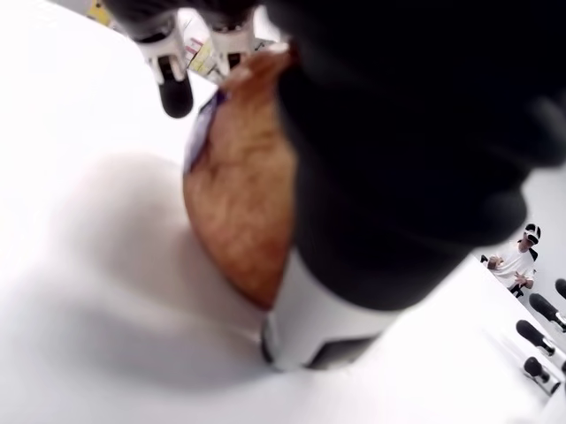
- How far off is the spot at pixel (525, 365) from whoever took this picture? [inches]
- 7.4 in
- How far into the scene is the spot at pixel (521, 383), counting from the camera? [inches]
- 6.9 in
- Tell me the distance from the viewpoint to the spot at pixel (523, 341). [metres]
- 0.218 m
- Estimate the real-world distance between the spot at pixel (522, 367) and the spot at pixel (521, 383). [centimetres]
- 2.1 cm
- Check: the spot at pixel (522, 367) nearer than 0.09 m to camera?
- no
